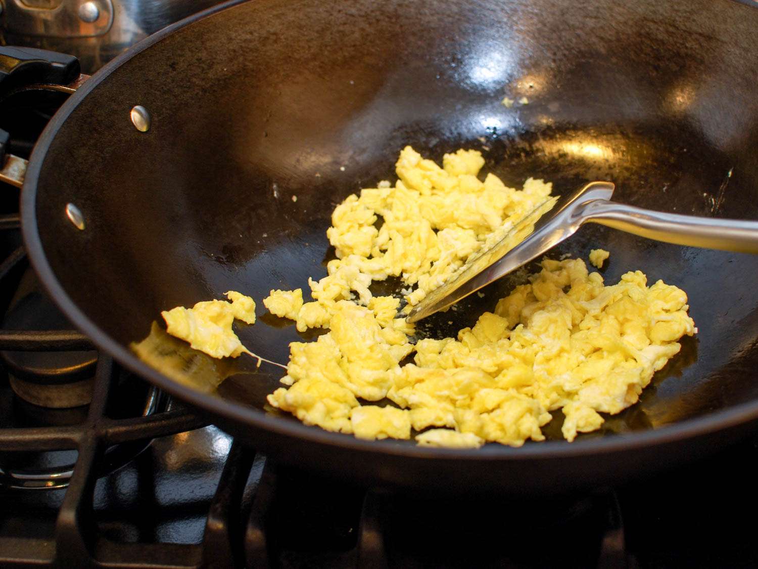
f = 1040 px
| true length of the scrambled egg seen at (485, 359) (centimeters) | 22 |
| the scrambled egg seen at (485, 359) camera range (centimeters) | 42 |
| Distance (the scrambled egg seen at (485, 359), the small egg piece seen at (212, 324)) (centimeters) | 11 |
